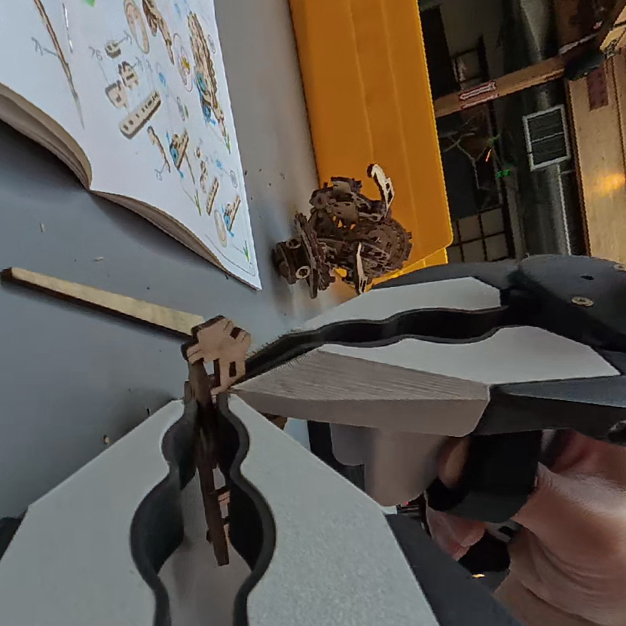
**Question:** Estimate the camera's range to pixel (295, 450). A rough figure will do.
**Answer:** 11 cm or so.

**Question:** Taking depth into account, what's the distance between pixel (557, 260) and pixel (314, 42)? A rough figure will do.
**Answer:** Looks like 44 cm.

**Question:** how far away is pixel (42, 31) from the camera in this shot
A rough figure will do.
**Answer:** It's about 14 cm away.

**Question:** Camera distance of pixel (557, 260)? A rough figure will do.
**Answer:** 24 cm.

**Question:** For this image, determine the depth of pixel (551, 350). A rough figure will do.
**Answer:** Pixel (551, 350) sits about 18 cm away.

**Question:** If you measured straight from pixel (295, 450) to pixel (551, 350) with a ruler, what would you get? A rough figure will do.
**Answer:** approx 10 cm

**Question:** Compare the depth of pixel (256, 76) and pixel (314, 42). Which is farther?
**Answer:** I think pixel (314, 42).

**Question:** what depth is pixel (419, 291) at
A rough figure will do.
**Answer:** 21 cm, roughly.

